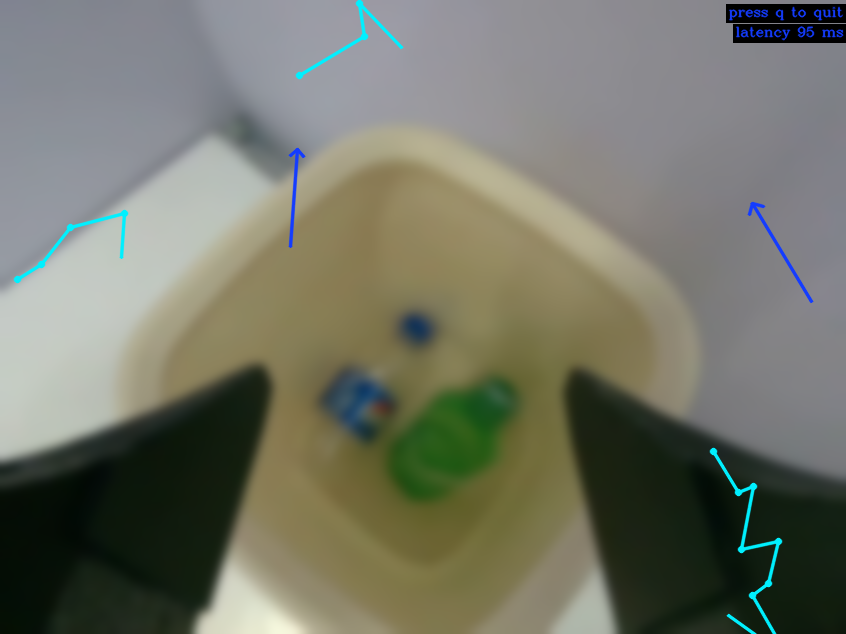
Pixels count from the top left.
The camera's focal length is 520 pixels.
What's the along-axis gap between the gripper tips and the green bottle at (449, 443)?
Approx. 10.3 centimetres.
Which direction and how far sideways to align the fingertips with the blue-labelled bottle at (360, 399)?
Approximately 5.7 centimetres to the left.
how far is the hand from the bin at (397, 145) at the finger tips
About 15.3 centimetres.
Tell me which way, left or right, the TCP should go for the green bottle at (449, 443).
Going by the photo, right.
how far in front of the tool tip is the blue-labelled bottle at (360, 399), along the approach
14.1 centimetres in the pointing direction.
